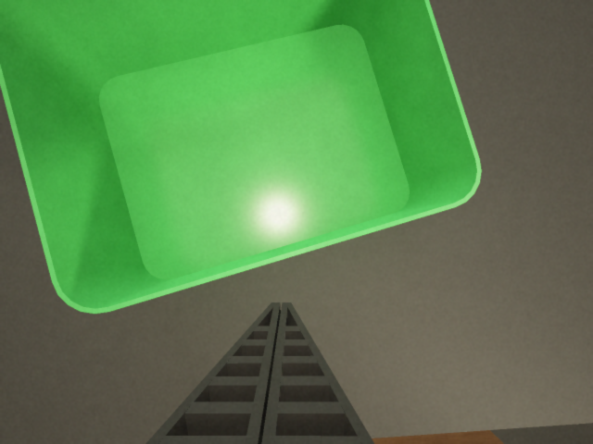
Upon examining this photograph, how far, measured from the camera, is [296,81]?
23.7cm

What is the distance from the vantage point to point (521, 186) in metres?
0.249

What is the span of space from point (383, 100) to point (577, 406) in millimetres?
387

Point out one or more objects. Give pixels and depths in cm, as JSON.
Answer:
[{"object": "bin", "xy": [224, 133], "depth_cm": 23.0}]

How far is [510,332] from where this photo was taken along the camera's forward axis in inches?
9.49

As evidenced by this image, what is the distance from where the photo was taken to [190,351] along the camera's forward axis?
0.727 feet

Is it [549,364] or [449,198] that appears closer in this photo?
[449,198]

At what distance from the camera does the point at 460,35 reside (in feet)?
0.831

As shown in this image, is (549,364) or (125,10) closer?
(125,10)

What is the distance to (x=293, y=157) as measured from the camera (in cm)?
23.3

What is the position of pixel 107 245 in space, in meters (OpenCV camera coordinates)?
(-0.152, 0.019, 0.183)

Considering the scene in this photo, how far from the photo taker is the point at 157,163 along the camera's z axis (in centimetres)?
22.5

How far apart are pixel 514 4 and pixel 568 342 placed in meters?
0.382

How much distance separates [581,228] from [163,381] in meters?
0.469

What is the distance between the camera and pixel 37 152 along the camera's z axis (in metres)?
0.148

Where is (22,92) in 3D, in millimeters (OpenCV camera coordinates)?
(-180, -85, 149)

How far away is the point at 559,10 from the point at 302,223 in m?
0.387

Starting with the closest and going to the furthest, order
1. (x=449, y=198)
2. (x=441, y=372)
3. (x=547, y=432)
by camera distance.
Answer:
(x=449, y=198) < (x=441, y=372) < (x=547, y=432)
